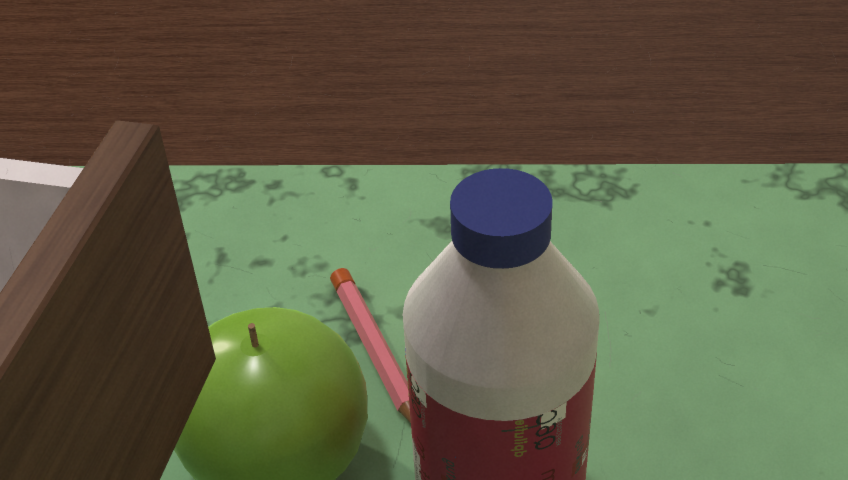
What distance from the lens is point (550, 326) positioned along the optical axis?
35.9cm

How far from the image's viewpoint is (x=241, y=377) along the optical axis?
42.0 cm

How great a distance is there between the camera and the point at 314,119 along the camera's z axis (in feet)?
7.076

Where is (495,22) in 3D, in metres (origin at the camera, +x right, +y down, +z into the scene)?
(0.142, -0.431, 2.361)

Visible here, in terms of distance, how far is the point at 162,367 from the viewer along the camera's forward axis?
0.325 m

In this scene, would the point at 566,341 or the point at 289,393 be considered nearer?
the point at 566,341

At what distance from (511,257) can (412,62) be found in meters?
1.960

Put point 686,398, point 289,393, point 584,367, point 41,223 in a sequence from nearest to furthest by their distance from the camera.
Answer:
point 41,223 < point 584,367 < point 289,393 < point 686,398

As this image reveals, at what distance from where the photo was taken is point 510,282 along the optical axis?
35.2 cm

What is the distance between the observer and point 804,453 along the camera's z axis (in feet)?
1.538

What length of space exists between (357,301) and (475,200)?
0.186 m

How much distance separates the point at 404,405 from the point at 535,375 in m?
0.134

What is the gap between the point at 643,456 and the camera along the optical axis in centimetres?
47.1

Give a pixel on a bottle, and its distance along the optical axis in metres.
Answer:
[500,342], 0.356 metres

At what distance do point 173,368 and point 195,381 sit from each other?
0.019 m

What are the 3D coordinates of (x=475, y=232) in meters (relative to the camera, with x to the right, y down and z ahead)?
(0.015, -0.002, 0.341)

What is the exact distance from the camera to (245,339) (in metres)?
0.430

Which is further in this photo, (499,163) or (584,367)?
(499,163)
